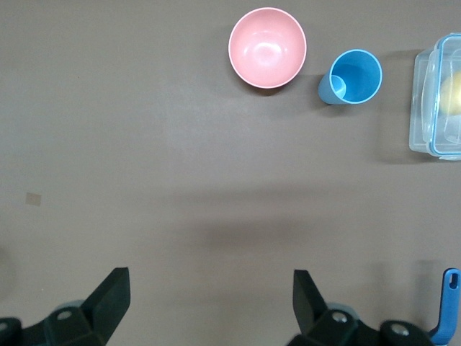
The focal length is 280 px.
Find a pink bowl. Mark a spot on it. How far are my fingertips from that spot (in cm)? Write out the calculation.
Where the fingertips would meet: pixel (213, 275), depth ≈ 16.4 cm
Pink bowl: pixel (266, 48), depth ≈ 51.9 cm
Ahead = object depth − fingertip depth = 51.9 − 16.4 = 35.5 cm
Right of the fingertips ≈ 7.5 cm
Down from the fingertips ≈ -29.4 cm
Distance = √(ahead² + right² + down²) = √(35.5² + 7.5² + (-29.4)²) = 46.7 cm
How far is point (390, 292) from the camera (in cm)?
58.1
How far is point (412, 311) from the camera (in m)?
0.585
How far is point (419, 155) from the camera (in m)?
0.552
